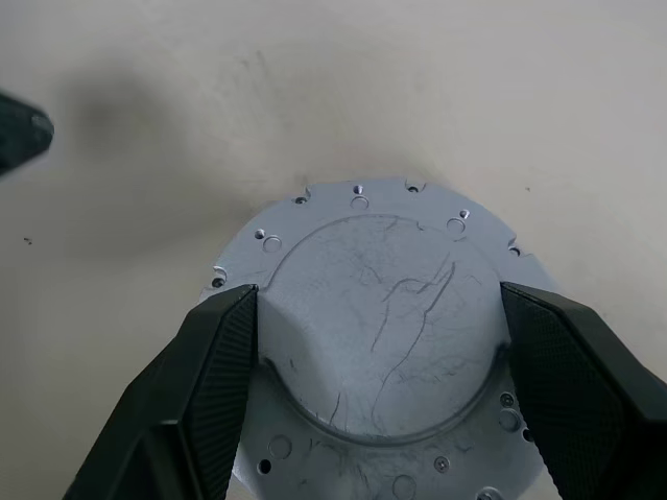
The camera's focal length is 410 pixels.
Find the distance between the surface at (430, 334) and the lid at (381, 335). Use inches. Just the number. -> 0.4
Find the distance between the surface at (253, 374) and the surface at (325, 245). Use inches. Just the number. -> 1.3
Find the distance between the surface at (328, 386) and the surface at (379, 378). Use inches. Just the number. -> 0.4
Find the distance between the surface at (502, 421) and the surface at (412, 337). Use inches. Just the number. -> 0.9
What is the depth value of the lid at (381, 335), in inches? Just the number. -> 3.5
